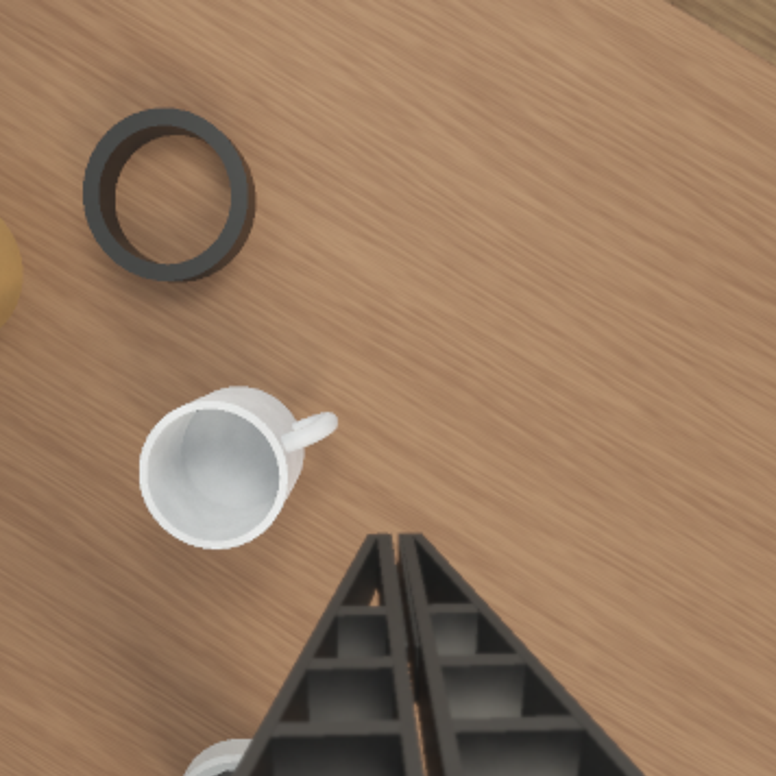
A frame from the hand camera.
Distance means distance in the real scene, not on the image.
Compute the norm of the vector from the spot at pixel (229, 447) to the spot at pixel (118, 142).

186 mm

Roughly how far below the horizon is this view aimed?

83°

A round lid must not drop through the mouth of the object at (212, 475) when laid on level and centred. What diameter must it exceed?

71 mm

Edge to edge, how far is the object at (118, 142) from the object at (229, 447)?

67 mm

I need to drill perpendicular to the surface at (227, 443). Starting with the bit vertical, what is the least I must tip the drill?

0°

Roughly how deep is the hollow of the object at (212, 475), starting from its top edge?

63 mm

